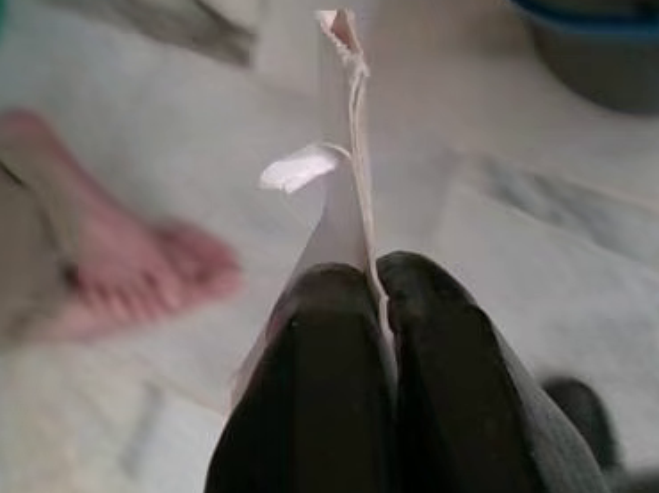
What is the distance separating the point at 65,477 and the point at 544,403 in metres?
0.76

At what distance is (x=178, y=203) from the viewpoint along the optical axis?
2.381ft

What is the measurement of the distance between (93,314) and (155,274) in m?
0.07

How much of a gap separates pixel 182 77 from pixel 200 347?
28.2 cm

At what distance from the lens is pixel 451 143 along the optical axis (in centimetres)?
65.6

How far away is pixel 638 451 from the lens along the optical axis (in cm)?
59.3

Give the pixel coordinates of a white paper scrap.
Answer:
(341,171)

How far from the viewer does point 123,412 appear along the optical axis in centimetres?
72.0

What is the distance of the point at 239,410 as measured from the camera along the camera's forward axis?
67mm

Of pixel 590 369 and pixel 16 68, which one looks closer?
pixel 590 369

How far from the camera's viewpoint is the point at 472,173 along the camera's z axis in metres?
0.65

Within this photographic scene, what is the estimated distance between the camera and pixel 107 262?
2.109 feet

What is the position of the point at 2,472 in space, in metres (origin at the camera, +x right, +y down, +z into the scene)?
(-0.349, 0.241, 0.760)

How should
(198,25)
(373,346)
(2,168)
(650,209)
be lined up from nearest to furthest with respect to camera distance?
1. (373,346)
2. (2,168)
3. (650,209)
4. (198,25)

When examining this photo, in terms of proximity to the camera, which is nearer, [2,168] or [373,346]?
[373,346]

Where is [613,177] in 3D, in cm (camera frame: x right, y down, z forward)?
(24.2, -6.0, 62.1)

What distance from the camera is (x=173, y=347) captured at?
0.71 m

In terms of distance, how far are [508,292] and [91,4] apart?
1.829 ft
